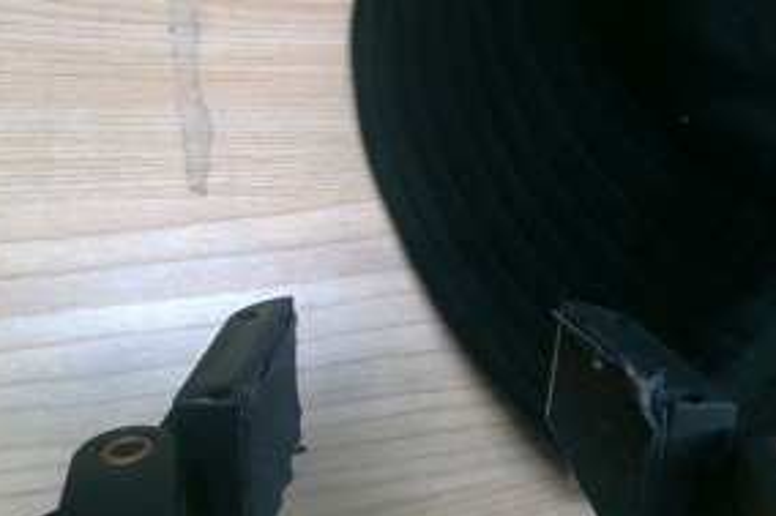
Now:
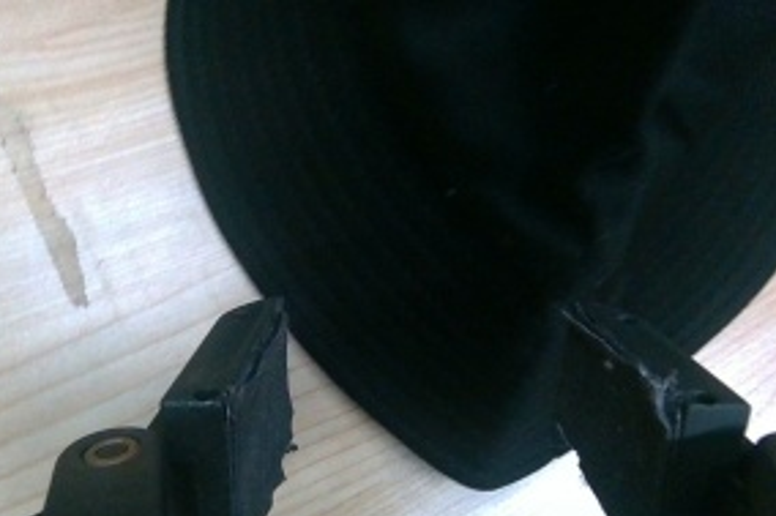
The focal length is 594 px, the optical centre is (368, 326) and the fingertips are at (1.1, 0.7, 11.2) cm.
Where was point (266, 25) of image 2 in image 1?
out of view
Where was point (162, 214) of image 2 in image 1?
[314, 132]
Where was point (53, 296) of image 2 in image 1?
[170, 176]
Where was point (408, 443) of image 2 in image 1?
[542, 430]
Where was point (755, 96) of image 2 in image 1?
out of view
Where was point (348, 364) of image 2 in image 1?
[488, 324]
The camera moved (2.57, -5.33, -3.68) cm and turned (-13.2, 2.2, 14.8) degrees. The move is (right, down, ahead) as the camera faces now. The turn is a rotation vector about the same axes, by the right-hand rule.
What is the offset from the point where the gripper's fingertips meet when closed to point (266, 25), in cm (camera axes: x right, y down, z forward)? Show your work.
Same point in image 1: out of view, so can't triangulate
Depth ≈ 20.2 cm
Right of the camera = (x − centre x) × depth / focal length = (266 − 368) × 20.2 / 594 = -3.5 cm
Down from the camera = (y − centre y) × depth / focal length = (25 − 326) × 20.2 / 594 = -10.2 cm
From the fingertips = (right, down, depth) − fingertips = (-3.5, -10.2, 20.2) − (1.1, 0.7, 11.2) = (-4.6, -10.9, 9.0) cm
Between the fingers? no
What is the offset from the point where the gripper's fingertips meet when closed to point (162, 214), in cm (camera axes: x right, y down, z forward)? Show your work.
Same point in image 1: (314, 132)
Lens distortion: small
With the camera's turn undone = (314, 132) rotated by (13.2, -2.2, -14.8) degrees = (212, -8)
Disparity in y = -8 − 214 = -222 px
Pixels from centre = -8 − 326 = -334 px
Depth = (focal length × move down − pixels from centre × move ahead) / disparity = (594 × (-5.33) − (-334) × (-3.68)) / (-222) = (-3166.02 − 1229.12) / (-222) = -4395.14 / (-222) = 19.8 cm
Right of the camera = (x − centre x) × depth / focal length = (162 − 368) × 19.8 / 594 = -6.9 cm
Down from the camera = (y − centre y) × depth / focal length = (214 − 326) × 19.8 / 594 = -3.7 cm
From the fingertips = (right, down, depth) − fingertips = (-6.9, -3.7, 19.8) − (1.1, 0.7, 11.2) = (-8.0, -4.4, 8.6) cm
Between the fingers? no
